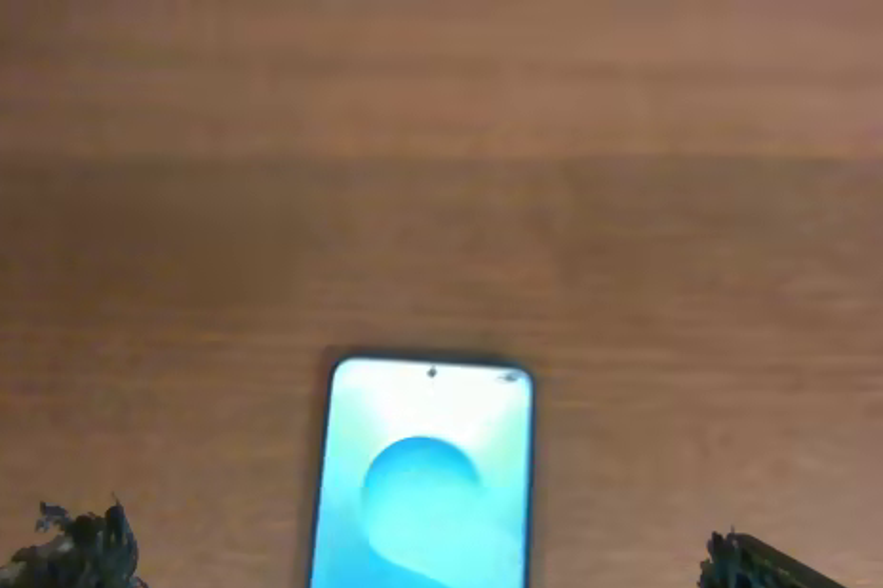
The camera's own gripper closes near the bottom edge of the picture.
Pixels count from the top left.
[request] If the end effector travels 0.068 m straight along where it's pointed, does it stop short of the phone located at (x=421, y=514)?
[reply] Yes.
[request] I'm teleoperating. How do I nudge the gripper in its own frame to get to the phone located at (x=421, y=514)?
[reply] 0.003 m to the left, 0.083 m down and 0.104 m forward.
